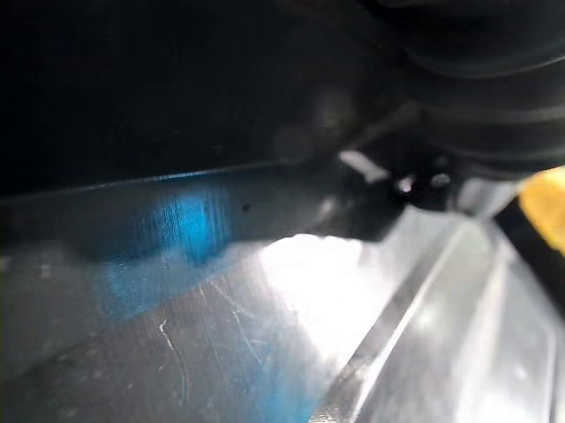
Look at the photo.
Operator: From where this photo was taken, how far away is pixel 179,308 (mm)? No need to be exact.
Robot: roughly 58 mm
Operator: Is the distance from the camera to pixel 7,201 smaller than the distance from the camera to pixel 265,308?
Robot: yes
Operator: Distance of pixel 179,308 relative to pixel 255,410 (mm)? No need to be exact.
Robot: roughly 30 mm
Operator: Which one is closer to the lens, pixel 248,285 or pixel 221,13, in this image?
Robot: pixel 221,13
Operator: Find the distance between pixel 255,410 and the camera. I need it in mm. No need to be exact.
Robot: roughly 62 mm
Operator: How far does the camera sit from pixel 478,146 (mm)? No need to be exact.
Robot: roughly 61 mm
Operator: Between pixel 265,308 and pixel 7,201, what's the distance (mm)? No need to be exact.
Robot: roughly 56 mm
